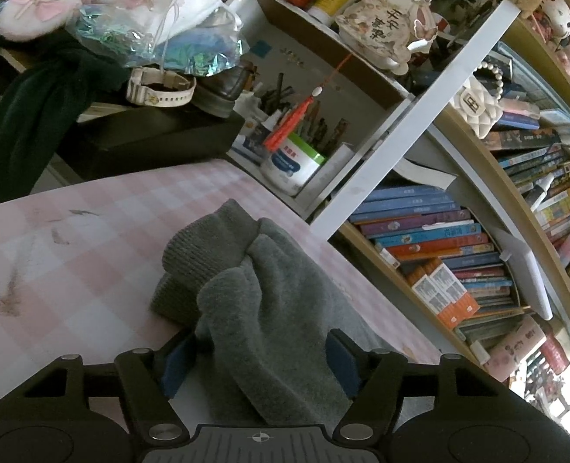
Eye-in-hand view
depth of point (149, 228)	0.216 m
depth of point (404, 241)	0.617 m
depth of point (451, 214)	0.598 m
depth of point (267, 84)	0.677 m
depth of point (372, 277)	0.627 m
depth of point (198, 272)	0.145 m
